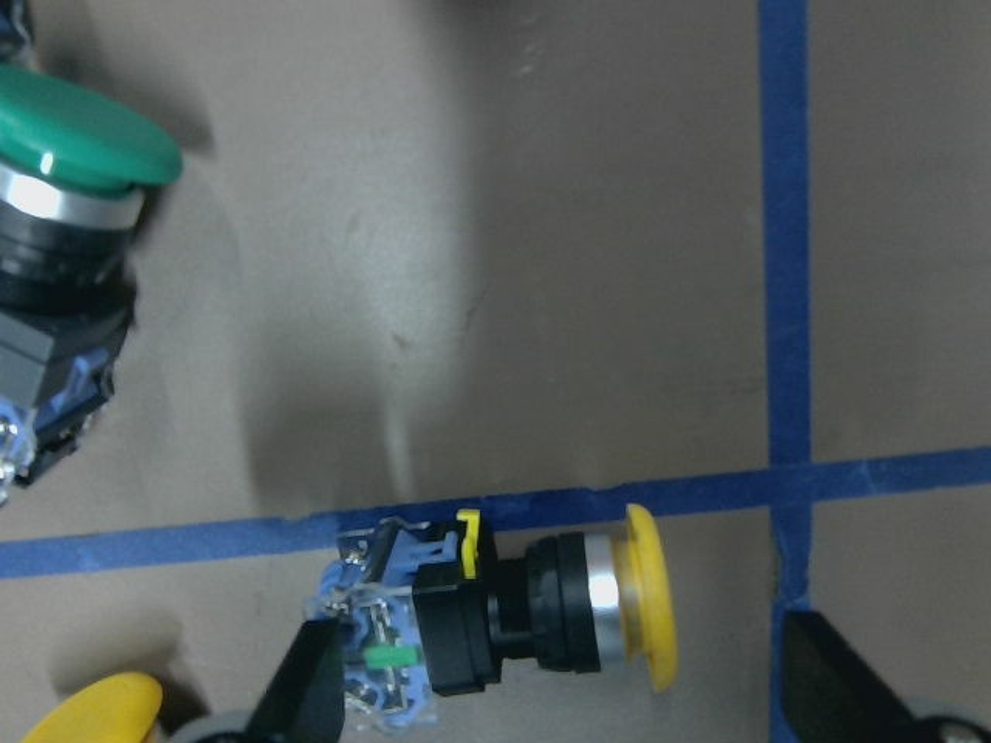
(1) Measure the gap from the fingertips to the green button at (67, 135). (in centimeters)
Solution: 13.5 cm.
